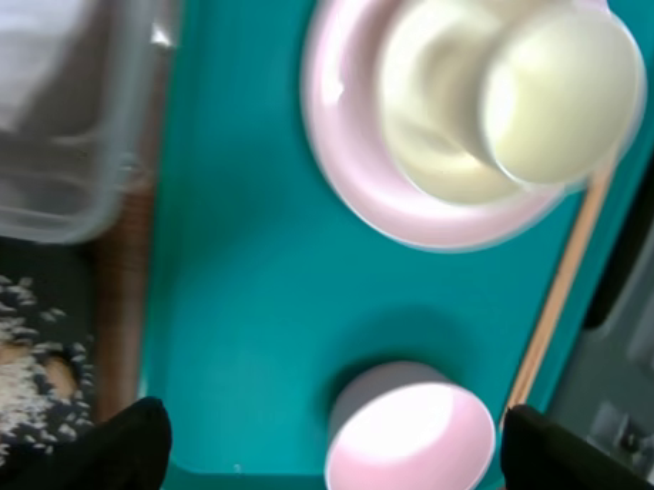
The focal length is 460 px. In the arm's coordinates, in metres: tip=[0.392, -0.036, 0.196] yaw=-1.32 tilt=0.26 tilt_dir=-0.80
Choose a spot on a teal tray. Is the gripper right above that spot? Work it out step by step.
Teal tray: pixel (294, 299)
Spot straight below the gripper: (261, 209)
Gap right in the picture ≈ 0.018 m
Gap up in the picture ≈ -0.061 m
Picture right, in the arm's axes = (cos(yaw), sin(yaw)) = (cos(-1.32), sin(-1.32)) = (0.248, -0.969)
Picture up, in the arm's axes = (-sin(yaw), cos(yaw)) = (0.969, 0.248)
Move = gap right * picture right + gap up * picture up = 0.018 * (0.248, -0.969) + (-0.061) * (0.969, 0.248) = (-0.055, -0.033) m
Goal = tip + move = (0.392, -0.036) + (-0.055, -0.033) = (0.337, -0.069) m
Length of the move = sqrt((-0.055)^2 + (-0.033)^2) = 0.064 m
Lined up (within 0.02 m)? 0.064 >= 0.02, so no
